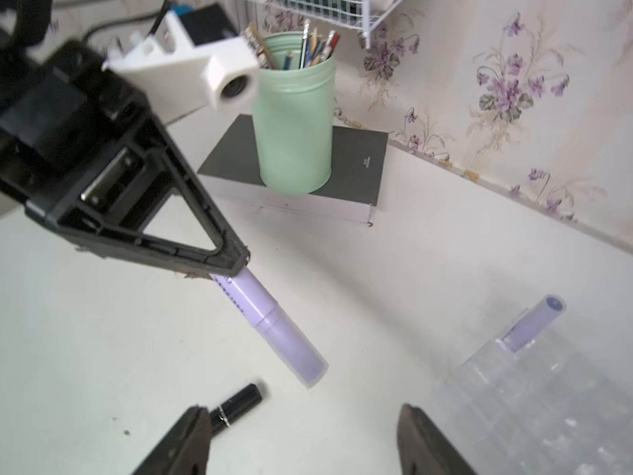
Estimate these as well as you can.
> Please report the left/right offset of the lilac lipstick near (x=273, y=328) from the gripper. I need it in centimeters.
left by 1.4 centimeters
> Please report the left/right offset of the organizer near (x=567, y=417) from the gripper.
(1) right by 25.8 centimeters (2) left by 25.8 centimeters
1
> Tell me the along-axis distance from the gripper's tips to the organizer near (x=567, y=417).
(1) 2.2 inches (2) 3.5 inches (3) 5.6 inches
3
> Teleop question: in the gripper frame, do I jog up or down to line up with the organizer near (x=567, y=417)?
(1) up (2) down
2
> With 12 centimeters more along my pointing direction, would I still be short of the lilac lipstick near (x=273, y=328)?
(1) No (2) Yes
1
